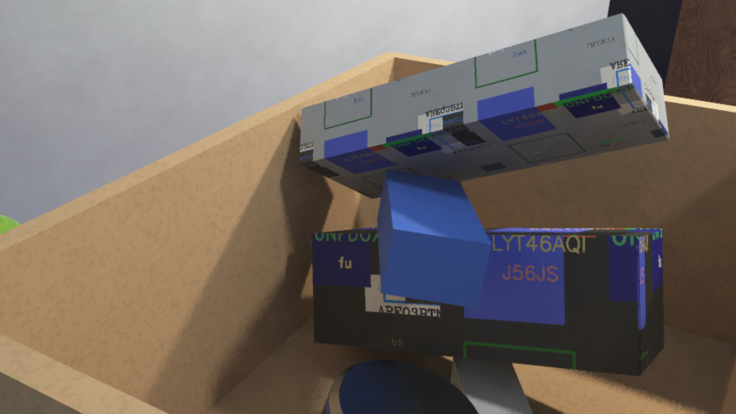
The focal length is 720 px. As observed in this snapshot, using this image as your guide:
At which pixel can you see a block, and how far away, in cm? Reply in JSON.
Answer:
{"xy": [430, 241], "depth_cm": 33.3}

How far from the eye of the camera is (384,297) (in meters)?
0.436

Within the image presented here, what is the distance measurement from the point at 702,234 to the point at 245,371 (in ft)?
1.053

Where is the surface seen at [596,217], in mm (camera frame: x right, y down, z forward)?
(166, 7, 522)

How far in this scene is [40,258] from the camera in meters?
0.305

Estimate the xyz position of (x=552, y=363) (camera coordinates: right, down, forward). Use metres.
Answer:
(0.098, 0.083, 0.384)

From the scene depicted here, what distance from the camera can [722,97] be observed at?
192.5 cm

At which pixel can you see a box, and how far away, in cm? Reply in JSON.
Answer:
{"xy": [494, 112], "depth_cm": 37.1}

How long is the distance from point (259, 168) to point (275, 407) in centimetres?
14.9

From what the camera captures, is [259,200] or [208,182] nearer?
[208,182]

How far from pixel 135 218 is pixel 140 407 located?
15.5cm

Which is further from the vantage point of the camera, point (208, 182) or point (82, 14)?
point (82, 14)

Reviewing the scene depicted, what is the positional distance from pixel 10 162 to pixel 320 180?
450 millimetres

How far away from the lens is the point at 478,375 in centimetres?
43.8

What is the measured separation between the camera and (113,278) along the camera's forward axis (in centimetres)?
34.5

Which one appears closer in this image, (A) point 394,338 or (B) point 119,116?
(A) point 394,338

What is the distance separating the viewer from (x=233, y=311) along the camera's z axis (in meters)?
0.441

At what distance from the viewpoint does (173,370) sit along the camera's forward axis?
403 millimetres

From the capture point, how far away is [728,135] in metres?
0.457
